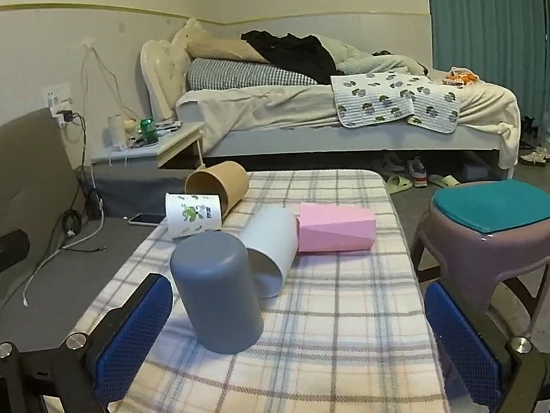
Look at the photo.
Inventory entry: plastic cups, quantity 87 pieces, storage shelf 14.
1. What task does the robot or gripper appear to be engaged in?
Handling cups on a table
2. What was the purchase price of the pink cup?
The photo cannot show that.
3. How far does the light grey cup at pixel 272,248 lie from the point of view of this shot? Report lengths in cm.
Approximately 30.9 centimeters
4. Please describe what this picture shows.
Several cups of various colours rest on a plaid cloth in a bedroom, with gripper jaws in the foreground, a stool to the right and a bed in the background.
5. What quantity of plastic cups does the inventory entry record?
87 pieces
6. Estimate the pink box at pixel 334,233's real width, not how big it looks in the image. Report lengths in cm.
Approximately 5.8 centimeters
